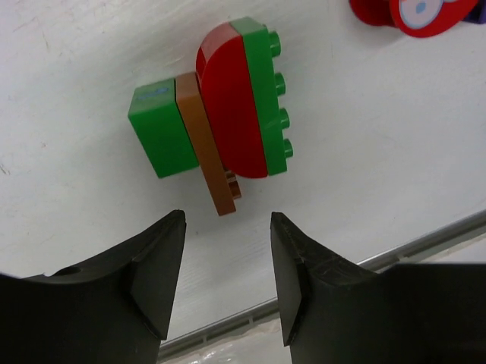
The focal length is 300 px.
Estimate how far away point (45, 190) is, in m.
0.161
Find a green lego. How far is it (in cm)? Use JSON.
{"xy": [154, 115], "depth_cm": 11.5}
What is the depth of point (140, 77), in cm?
13.5
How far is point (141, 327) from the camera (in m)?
0.087
